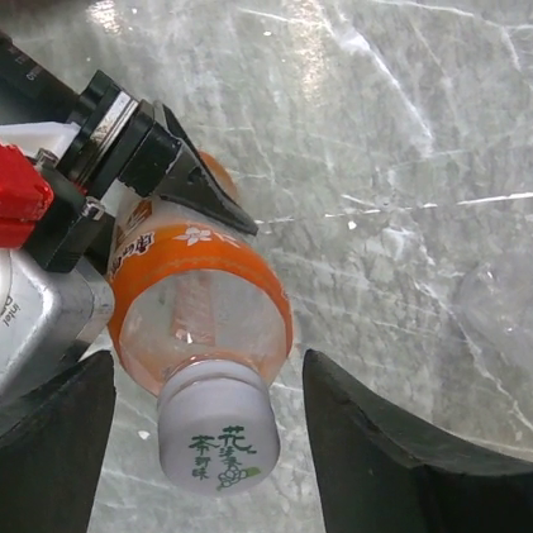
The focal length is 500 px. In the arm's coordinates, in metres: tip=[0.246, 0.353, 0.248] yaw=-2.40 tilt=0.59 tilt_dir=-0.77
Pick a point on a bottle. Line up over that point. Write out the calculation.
Bottle: at (203, 328)
Spot straight below the gripper: (206, 362)
Offset right in the picture: about 0.000 m
Offset up in the picture: about 0.011 m
Picture right, in the arm's axes = (cos(yaw), sin(yaw)) = (cos(-2.40), sin(-2.40)) = (-0.737, -0.675)
Picture up, in the arm's axes = (-sin(yaw), cos(yaw)) = (0.675, -0.737)
Move = offset right * picture right + offset up * picture up = 0.000 * (-0.737, -0.675) + 0.011 * (0.675, -0.737) = (0.007, -0.008) m
Target = tip + move = (0.246, 0.353) + (0.007, -0.008) = (0.253, 0.345) m
Length of the move = sqrt(0.007^2 + (-0.008)^2) = 0.011 m
Already lined up (within 0.02 m)? 0.011 < 0.02, so yes
